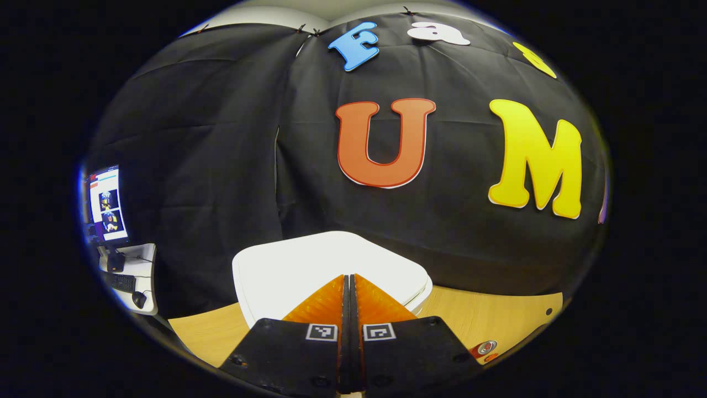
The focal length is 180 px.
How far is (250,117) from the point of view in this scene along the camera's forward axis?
524mm

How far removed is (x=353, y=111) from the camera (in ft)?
1.592

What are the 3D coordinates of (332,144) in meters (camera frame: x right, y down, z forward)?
(-0.065, -0.213, 0.533)

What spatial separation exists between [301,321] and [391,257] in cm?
17.3

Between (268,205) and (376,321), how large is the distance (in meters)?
0.673

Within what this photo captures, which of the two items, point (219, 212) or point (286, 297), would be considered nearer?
point (286, 297)

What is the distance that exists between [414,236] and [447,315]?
0.925 feet

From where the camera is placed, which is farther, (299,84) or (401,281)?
(299,84)

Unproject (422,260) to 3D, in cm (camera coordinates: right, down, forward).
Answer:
(19.5, 18.2, 44.7)

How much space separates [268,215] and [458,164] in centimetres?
68.1

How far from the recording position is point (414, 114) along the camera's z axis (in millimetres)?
391

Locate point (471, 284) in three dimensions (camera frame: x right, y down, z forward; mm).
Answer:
(347, 267, 377)

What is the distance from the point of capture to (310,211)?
64.4cm

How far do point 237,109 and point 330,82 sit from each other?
1.227 feet

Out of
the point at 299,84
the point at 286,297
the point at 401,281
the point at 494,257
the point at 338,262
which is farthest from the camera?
the point at 299,84

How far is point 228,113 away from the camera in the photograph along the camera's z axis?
46.6cm

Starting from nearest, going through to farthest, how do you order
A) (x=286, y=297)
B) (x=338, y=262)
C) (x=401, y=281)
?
(x=286, y=297)
(x=401, y=281)
(x=338, y=262)

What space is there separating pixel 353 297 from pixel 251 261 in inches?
6.06

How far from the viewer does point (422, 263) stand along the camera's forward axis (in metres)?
0.449

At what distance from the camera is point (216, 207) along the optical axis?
21.06 inches

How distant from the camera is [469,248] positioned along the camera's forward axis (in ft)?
1.186

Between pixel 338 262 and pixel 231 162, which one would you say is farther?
pixel 231 162

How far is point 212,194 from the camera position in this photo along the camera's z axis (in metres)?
0.517
